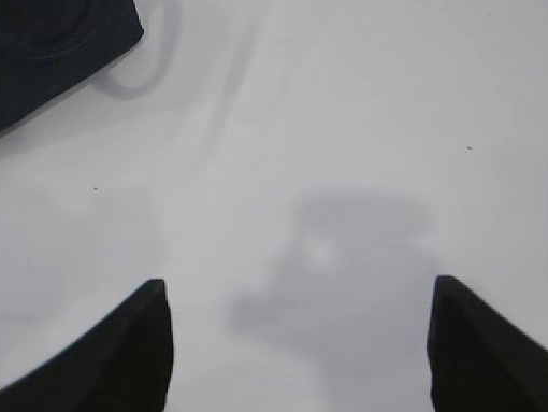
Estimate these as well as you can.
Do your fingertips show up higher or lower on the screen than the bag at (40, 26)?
lower
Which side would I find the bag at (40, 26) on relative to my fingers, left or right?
left
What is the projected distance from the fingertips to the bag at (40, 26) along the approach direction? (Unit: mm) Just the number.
265
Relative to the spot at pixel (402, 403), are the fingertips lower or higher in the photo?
higher
